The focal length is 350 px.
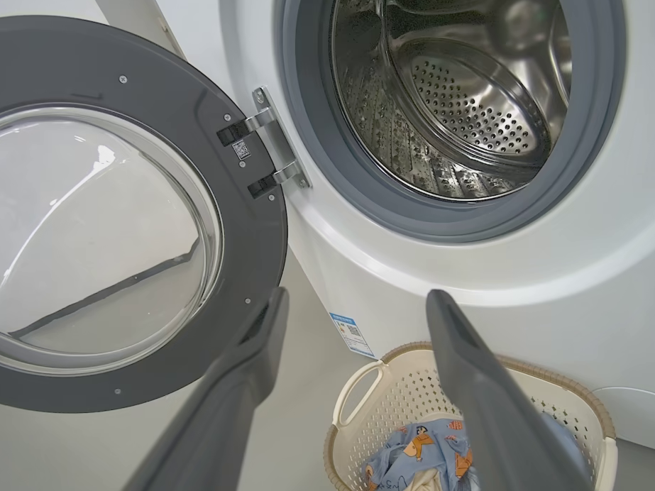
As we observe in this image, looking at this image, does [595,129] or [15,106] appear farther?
[15,106]

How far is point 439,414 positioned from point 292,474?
0.808 ft

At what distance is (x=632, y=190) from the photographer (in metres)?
0.239

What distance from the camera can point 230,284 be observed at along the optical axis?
466 mm

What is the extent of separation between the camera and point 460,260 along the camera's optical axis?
39.6cm

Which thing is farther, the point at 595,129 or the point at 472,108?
the point at 472,108

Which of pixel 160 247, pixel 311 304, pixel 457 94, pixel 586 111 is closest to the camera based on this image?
pixel 586 111

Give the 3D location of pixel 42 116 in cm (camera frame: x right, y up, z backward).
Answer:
(-28.0, 12.7, -34.4)

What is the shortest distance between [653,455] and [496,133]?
48.7 cm

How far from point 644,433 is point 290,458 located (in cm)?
47.9

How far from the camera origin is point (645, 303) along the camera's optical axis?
266mm

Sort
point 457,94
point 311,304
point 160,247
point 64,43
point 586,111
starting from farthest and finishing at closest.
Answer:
point 311,304 > point 457,94 > point 160,247 > point 64,43 > point 586,111

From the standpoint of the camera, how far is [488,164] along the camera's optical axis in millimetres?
603

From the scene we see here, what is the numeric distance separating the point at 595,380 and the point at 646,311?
11.9cm

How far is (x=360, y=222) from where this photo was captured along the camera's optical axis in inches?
18.06

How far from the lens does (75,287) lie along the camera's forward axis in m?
0.410

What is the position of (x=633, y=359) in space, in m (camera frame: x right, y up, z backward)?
(0.283, -0.106, -0.304)

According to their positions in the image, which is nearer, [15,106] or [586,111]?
[586,111]

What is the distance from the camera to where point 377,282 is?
490 millimetres

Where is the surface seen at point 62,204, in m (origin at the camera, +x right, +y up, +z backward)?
(-0.282, 0.043, -0.376)

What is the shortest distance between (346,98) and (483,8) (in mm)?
257

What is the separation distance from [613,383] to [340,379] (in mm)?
438

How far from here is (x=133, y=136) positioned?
0.372 metres
